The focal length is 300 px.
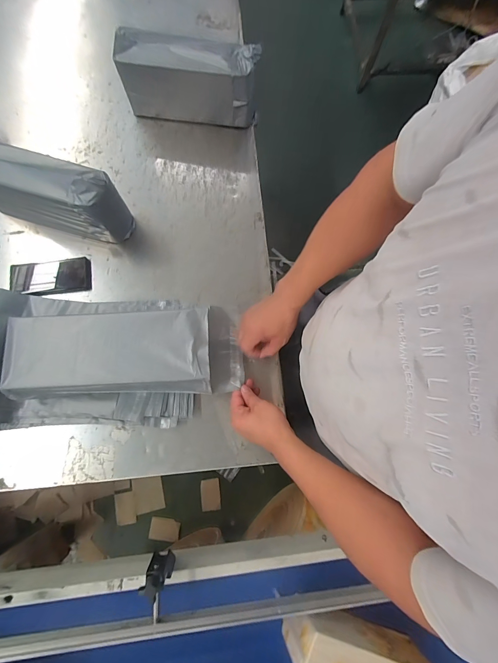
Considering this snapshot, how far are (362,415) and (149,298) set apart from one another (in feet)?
1.71

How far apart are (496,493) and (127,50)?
95.6cm

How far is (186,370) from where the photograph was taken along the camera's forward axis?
0.53 m

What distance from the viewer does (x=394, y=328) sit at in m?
0.26

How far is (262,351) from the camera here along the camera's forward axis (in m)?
0.58

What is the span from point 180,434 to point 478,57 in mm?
1804

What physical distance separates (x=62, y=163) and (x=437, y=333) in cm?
69.7

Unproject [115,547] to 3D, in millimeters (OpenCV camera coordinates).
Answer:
(-563, 908, 1264)

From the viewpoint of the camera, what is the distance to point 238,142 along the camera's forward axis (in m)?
0.77

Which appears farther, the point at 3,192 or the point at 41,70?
the point at 41,70

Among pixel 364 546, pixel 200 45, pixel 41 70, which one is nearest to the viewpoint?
pixel 364 546

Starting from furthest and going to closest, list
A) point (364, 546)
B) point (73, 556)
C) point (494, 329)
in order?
point (73, 556)
point (364, 546)
point (494, 329)

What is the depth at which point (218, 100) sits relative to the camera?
711 millimetres

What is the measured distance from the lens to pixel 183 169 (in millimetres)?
744

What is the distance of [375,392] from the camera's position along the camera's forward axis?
11.41 inches

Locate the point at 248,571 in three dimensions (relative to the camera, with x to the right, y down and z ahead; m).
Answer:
(-0.002, 0.566, 0.709)

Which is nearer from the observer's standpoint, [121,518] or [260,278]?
[260,278]

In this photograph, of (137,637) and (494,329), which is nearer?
(494,329)

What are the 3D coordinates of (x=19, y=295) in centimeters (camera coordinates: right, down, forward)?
(-48.0, -7.5, 63.1)

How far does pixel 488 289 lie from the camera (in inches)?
7.44

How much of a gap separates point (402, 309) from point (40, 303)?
68.3cm

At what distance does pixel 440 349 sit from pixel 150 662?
913 millimetres

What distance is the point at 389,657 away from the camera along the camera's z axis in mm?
614
